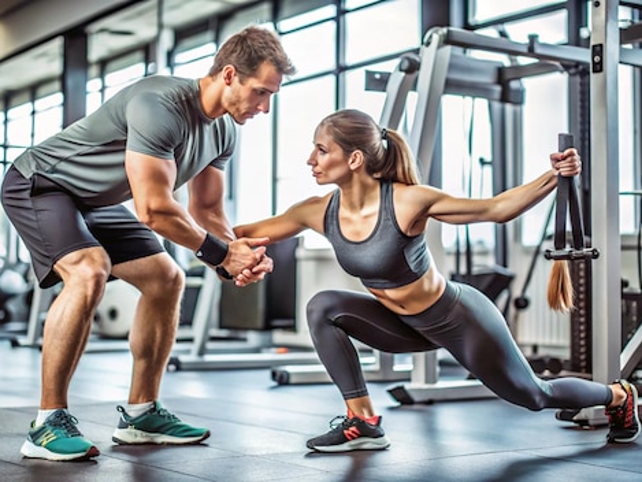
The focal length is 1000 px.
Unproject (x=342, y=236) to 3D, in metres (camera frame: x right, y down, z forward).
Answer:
(0.06, -0.01, 2.63)

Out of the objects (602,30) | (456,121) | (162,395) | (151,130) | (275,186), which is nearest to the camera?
(151,130)

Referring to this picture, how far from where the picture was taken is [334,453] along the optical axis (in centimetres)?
268

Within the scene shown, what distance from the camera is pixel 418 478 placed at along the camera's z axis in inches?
91.6

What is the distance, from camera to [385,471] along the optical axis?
2.41 meters

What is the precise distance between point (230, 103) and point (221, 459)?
914mm

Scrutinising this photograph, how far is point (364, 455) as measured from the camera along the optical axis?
104 inches

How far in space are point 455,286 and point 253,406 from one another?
155cm

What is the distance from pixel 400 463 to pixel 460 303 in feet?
1.43

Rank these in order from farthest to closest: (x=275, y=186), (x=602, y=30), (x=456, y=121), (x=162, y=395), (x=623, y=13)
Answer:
(x=275, y=186), (x=456, y=121), (x=623, y=13), (x=162, y=395), (x=602, y=30)

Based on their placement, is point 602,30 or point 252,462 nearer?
point 252,462

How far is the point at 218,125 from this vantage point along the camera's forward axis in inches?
106

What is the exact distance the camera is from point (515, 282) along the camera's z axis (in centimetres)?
625

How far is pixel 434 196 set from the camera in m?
2.56

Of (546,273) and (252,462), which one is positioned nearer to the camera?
(252,462)

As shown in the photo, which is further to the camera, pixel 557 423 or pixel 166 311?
pixel 557 423

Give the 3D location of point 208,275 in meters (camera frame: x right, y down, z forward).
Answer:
(-0.66, 0.20, 5.85)

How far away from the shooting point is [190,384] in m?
4.87

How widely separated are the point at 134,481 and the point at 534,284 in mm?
4289

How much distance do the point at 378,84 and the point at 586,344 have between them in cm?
145

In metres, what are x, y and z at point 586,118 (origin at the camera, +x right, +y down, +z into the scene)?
(1.24, -0.57, 4.68)

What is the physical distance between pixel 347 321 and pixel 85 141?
847mm

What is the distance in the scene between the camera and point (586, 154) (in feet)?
15.4
